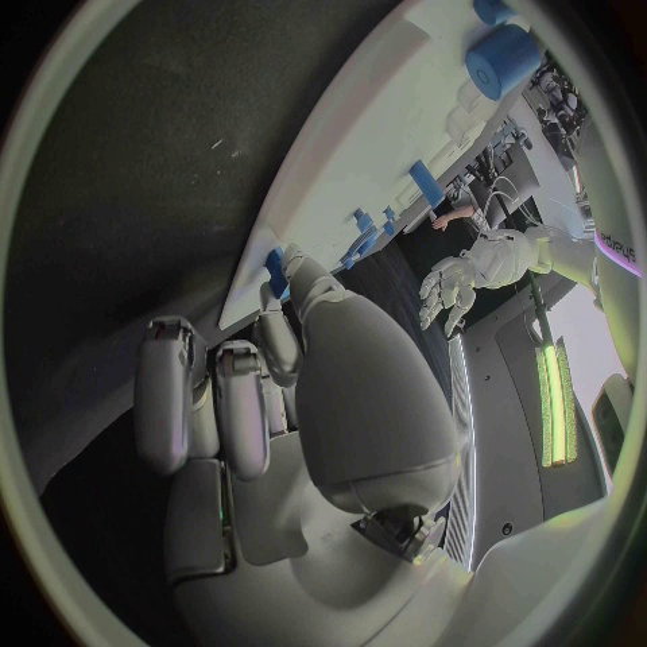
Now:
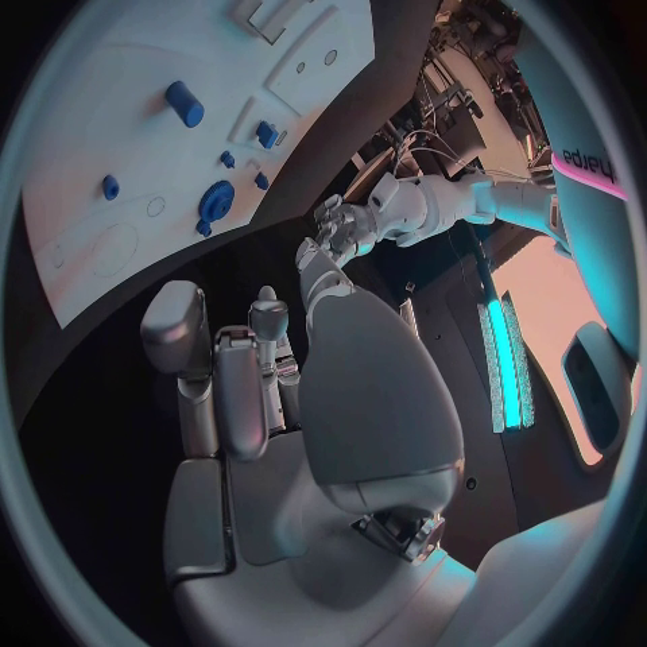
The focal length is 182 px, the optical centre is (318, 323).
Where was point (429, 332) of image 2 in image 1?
[478, 372]
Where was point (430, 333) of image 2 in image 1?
[479, 373]
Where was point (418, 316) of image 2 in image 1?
[468, 354]
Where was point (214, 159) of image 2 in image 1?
[379, 213]
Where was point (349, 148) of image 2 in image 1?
hidden
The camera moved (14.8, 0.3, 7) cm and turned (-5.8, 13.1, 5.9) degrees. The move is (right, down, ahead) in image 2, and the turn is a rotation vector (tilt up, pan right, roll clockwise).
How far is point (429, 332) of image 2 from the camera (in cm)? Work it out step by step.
Same point in image 1: (478, 372)
Lens distortion: too large to triangulate
Depth by eye ≈ 205.9 cm
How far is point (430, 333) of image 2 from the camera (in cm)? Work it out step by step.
Same point in image 1: (479, 373)
Lens distortion: too large to triangulate
Depth by eye ≈ 203.5 cm
